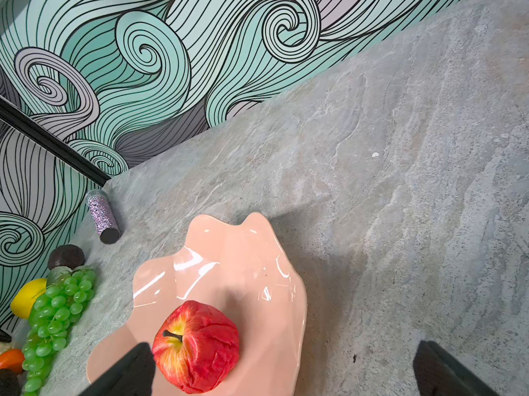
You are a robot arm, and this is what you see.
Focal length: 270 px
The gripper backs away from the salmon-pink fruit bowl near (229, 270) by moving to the right.
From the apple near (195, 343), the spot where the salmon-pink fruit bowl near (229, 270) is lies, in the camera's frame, 1 centimetre to the right, 4 centimetres up and 9 centimetres forward.
